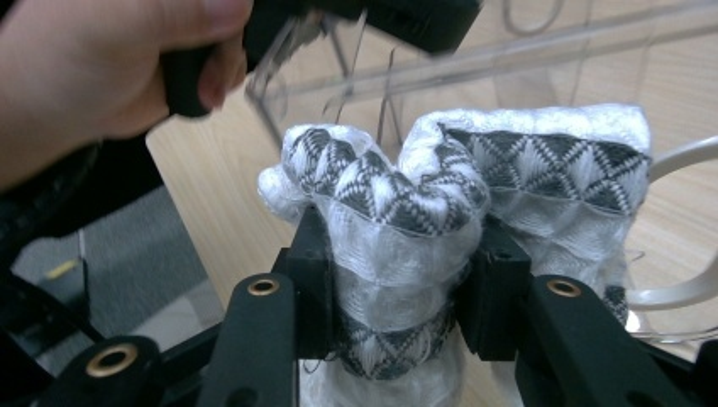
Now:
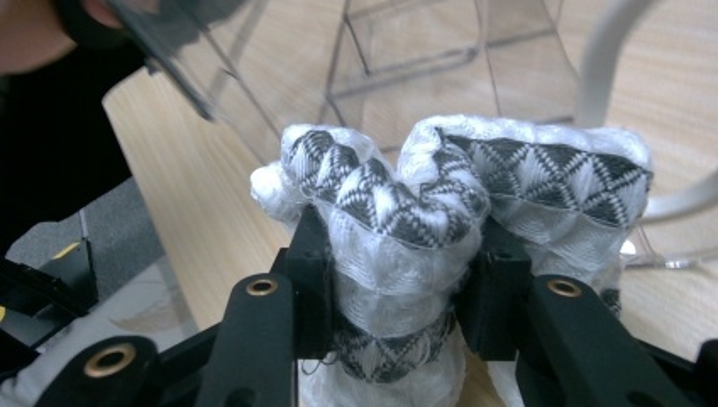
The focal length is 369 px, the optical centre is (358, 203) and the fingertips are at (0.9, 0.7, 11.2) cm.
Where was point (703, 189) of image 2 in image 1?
[698, 282]
